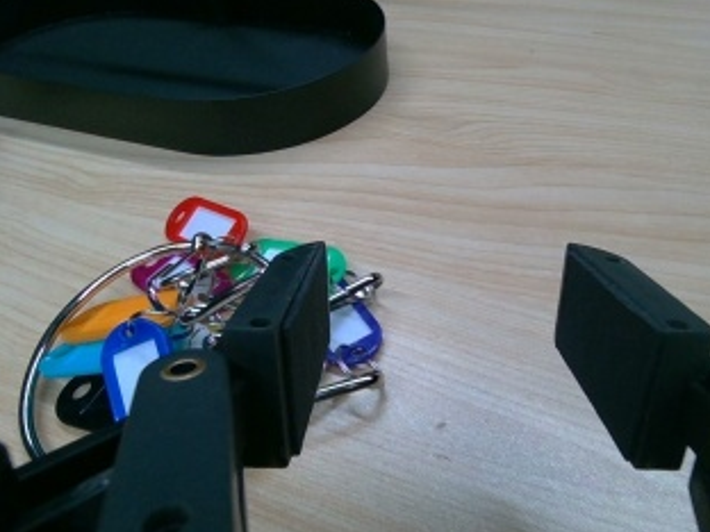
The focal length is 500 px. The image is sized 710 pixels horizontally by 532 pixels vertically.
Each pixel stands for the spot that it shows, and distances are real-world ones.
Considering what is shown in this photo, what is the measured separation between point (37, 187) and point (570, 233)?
0.244 meters

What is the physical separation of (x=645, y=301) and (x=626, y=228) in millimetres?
132

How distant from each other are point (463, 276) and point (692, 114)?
16.5 cm

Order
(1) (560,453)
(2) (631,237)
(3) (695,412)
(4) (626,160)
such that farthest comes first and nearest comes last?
(4) (626,160) > (2) (631,237) > (1) (560,453) > (3) (695,412)

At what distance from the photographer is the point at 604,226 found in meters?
0.189

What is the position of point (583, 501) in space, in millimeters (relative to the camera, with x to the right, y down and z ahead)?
(60, 61, 123)

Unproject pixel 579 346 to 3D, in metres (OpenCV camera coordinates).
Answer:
(0.043, 0.015, 0.090)

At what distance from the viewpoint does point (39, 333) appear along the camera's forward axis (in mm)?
185

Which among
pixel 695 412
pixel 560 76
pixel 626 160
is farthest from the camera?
pixel 560 76

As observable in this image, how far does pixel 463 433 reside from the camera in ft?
0.459

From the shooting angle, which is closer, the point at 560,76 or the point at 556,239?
the point at 556,239

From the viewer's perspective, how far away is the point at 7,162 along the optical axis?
267 mm

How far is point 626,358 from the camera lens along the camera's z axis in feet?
0.241

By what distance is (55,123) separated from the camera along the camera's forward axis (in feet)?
0.933

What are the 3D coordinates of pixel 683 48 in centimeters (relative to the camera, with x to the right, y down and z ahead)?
(20.2, -13.4, 28.3)

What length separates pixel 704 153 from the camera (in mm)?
213

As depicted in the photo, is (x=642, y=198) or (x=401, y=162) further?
(x=401, y=162)

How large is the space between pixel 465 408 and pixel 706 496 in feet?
0.283

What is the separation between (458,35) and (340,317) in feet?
0.808

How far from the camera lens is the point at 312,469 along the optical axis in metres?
0.139

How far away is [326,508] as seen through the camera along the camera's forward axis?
13.1 centimetres

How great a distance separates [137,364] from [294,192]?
0.351 ft
